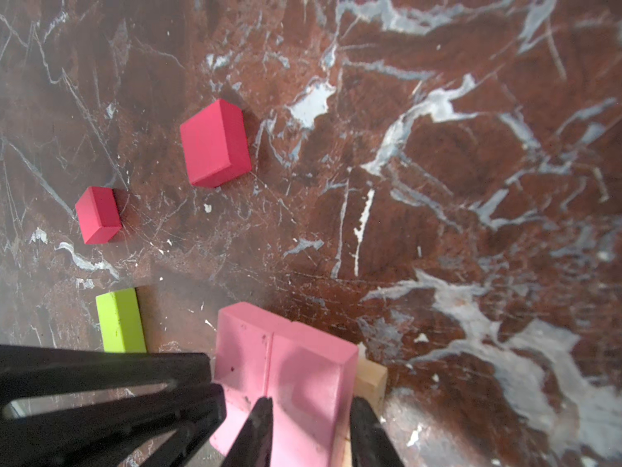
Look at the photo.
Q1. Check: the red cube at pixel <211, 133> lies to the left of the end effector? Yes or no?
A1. Yes.

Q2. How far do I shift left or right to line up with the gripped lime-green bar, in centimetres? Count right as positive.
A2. -13.0

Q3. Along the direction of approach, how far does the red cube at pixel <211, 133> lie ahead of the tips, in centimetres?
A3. 8.0

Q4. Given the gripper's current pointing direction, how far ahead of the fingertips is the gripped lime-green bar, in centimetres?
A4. 9.7

